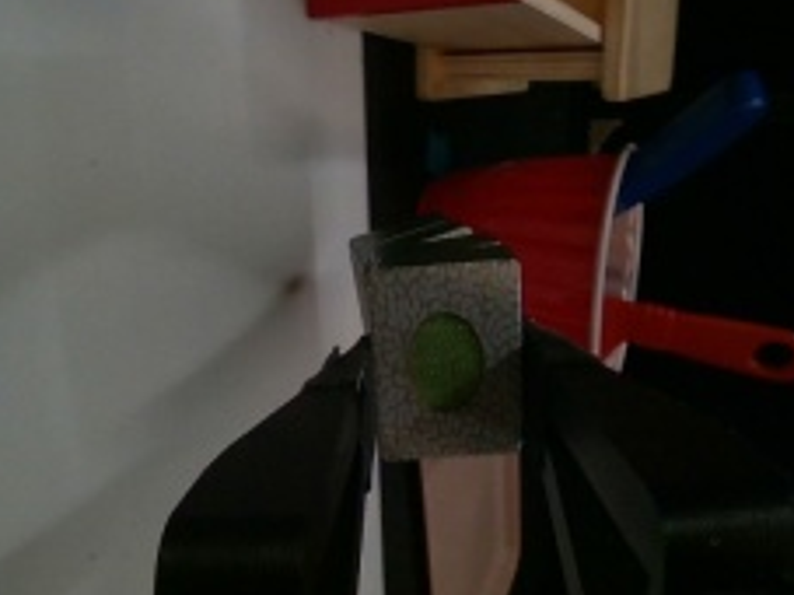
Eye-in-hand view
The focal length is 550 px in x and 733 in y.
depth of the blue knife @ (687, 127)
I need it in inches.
10.7 in
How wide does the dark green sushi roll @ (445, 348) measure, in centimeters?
1.8 cm
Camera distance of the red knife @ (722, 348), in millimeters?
289 mm
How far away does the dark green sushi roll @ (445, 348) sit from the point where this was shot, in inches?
5.0 in
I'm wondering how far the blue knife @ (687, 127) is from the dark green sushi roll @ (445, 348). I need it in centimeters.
20.5 cm
